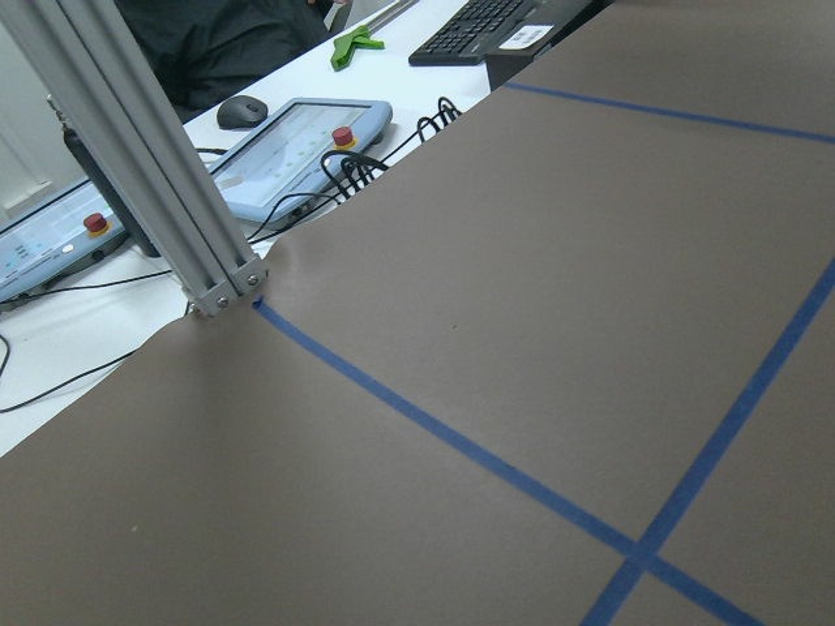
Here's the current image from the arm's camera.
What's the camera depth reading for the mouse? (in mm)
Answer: 1002 millimeters.
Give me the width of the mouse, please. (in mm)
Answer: 88 millimeters.
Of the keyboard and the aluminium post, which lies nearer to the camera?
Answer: The aluminium post.
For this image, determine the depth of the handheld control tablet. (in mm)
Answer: 883 millimeters.
